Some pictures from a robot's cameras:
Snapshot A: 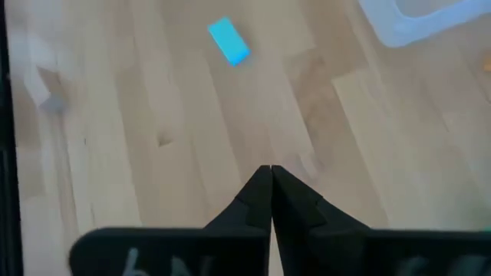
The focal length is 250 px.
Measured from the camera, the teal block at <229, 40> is 0.32 meters away.
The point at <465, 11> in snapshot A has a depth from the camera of 0.25 meters.
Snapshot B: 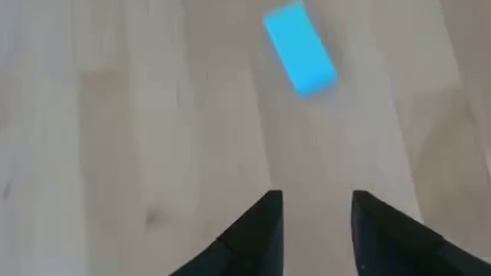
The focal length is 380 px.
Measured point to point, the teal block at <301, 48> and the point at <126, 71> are 0.14 meters apart.
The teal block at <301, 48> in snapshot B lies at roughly 0.26 meters from the camera.
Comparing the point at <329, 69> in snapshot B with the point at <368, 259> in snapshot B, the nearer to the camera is the point at <368, 259> in snapshot B.
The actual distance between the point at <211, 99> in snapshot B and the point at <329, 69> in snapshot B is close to 0.09 meters.
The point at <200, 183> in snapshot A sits 0.31 meters from the camera.
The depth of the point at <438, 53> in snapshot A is 0.28 meters.
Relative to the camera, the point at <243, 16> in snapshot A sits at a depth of 0.34 meters.
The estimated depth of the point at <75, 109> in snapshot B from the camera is 0.31 meters.
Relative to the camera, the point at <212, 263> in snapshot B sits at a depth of 0.07 meters.
